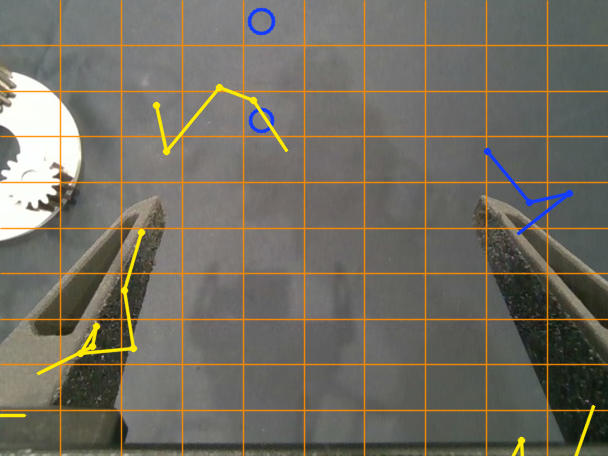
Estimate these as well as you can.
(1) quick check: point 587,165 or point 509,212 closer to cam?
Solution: point 509,212
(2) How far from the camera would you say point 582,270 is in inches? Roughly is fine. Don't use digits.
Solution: four inches
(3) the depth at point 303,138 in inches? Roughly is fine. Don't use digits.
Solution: fourteen inches
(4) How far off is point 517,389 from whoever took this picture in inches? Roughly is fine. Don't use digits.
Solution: fourteen inches
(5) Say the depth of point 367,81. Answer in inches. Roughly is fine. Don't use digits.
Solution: fourteen inches
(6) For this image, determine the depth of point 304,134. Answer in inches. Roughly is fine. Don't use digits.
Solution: fourteen inches
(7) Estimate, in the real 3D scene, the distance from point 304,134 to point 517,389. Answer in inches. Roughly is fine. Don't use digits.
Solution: eleven inches
